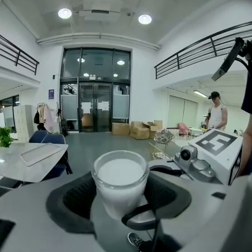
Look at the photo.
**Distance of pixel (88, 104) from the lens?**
3.92 meters.

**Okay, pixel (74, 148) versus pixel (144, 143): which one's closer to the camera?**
Pixel (74, 148).

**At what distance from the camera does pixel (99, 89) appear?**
3.94 meters.

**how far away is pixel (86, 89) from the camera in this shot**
3.75 meters.

